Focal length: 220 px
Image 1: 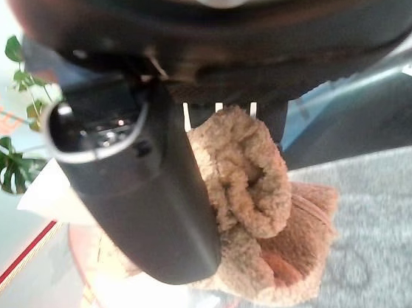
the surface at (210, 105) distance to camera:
9.9 centimetres
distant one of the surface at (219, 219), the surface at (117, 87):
the surface at (219, 219)
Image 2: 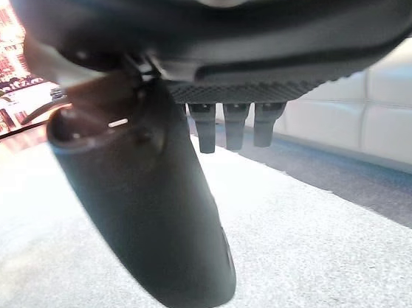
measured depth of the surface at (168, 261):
6.6 centimetres
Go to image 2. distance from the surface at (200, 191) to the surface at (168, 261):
2.3 centimetres
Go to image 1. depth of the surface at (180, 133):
6.1 centimetres
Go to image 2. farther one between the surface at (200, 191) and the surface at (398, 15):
the surface at (200, 191)
